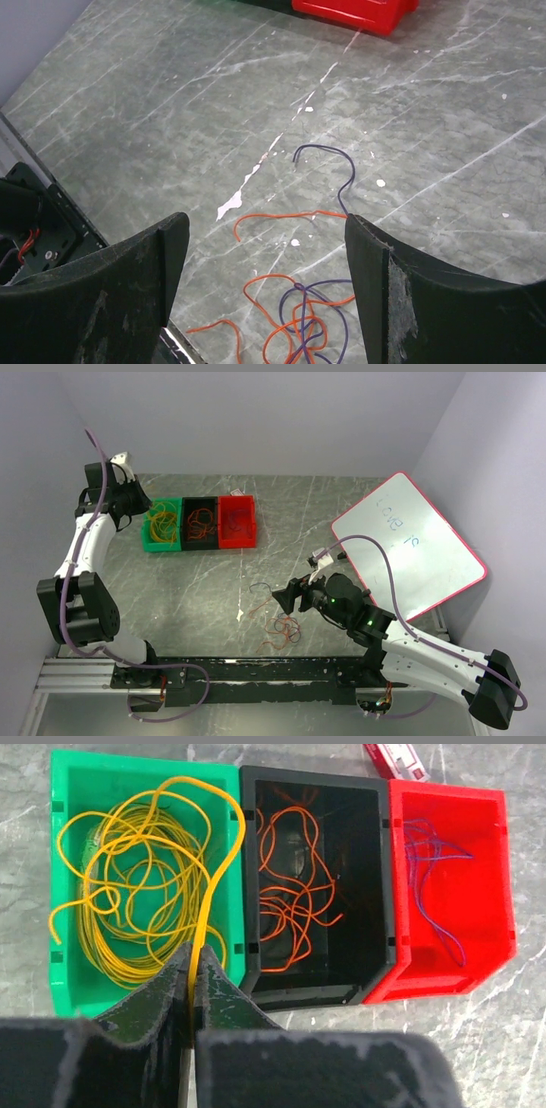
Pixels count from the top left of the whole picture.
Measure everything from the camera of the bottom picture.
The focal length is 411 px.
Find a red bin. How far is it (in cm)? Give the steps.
Position in the image: (489, 872)
Edges: (438, 995), (459, 787)
Size in the image = √((459 − 438)² + (995 − 787)²) = 209 px
Actual size ≈ 18.2 cm
Distance from the camera = focal length × actual size ÷ size in the image = 411 × 18.2 ÷ 209 = 35.8 cm
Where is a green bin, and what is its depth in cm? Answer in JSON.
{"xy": [60, 796], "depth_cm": 24.2}
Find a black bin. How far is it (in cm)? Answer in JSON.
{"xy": [371, 891], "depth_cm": 31.7}
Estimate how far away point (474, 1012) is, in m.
0.421
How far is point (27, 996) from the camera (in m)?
0.305
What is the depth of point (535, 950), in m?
0.449
